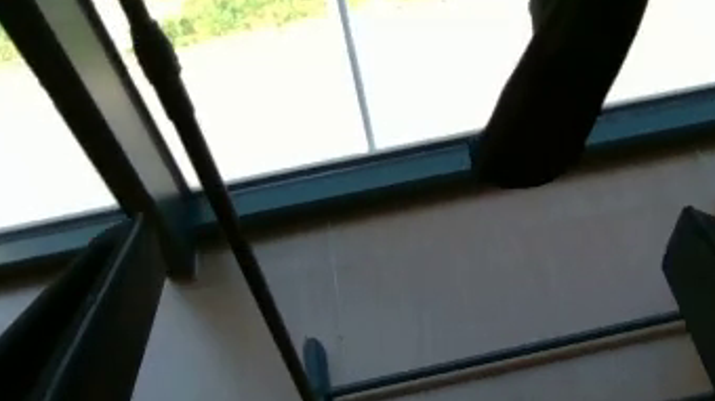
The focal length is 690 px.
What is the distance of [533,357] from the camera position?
1227 mm

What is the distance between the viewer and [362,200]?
1.512 meters

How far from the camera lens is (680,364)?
117.8 centimetres

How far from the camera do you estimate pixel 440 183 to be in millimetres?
1508
